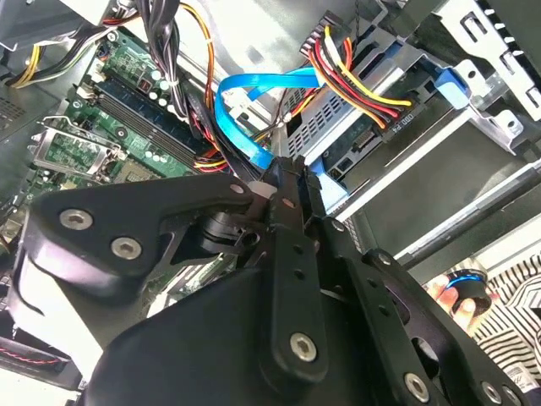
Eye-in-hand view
[request] What depth does the camera see the point at <16, 379> at? (Unit: millimeters) No need to be exact.
[reply] 278
[request] Checking: how far is the point at <16, 379> from the point at <24, 116>? (Unit: millimeters) No need to be exact.
[reply] 218
[request] Give an estimate of the distance between the point at <49, 291> and the point at <372, 141>. (Unit: millimeters) No need to be exact.
[reply] 154
[request] Which one's further back, the point at <49, 291> or the point at <24, 116>?
[reply] point at <24, 116>
[request] What's the 3D distance the point at <155, 370> to the point at <63, 370>? (Unit: millimeters) No need to be exact.
[reply] 309
[request] Which object has the greater depth, the point at <372, 141> or the point at <339, 279>?
[reply] point at <372, 141>
[request] What's nearer the camera in this picture, the point at <155, 370> or the point at <63, 370>?
[reply] point at <155, 370>
